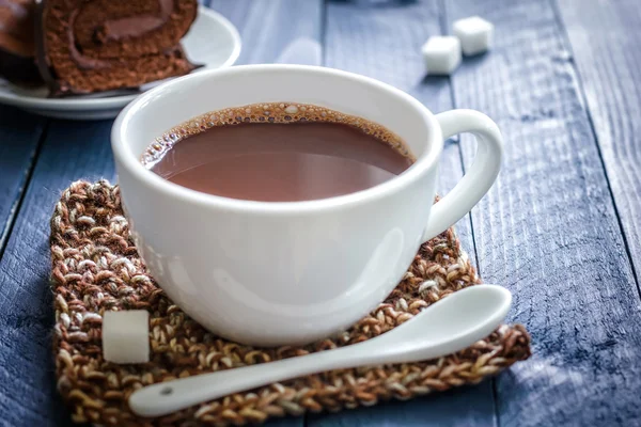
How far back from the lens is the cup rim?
388 mm
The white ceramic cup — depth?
392 mm
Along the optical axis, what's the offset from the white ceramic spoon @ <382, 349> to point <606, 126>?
194 mm
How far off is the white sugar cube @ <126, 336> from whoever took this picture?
416 mm
